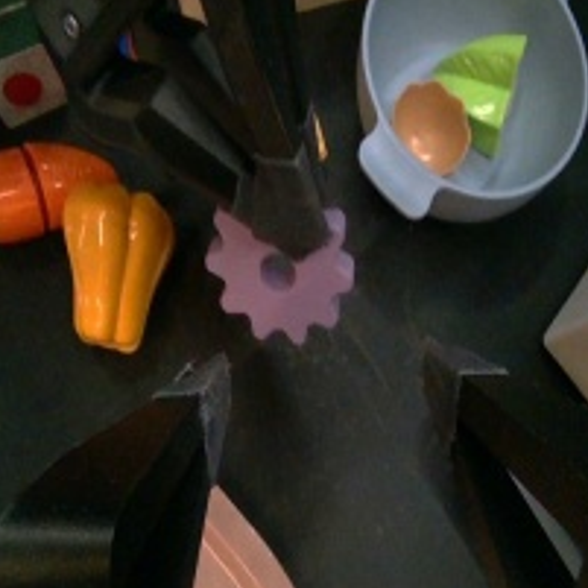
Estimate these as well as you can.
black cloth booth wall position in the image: not in view
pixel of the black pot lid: can't see any black pot lid
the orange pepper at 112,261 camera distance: 0.178 metres
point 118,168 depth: 0.214 metres
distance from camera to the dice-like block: 0.205 metres
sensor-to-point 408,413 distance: 0.188 metres
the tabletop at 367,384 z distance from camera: 0.191 metres
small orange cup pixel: 431,133
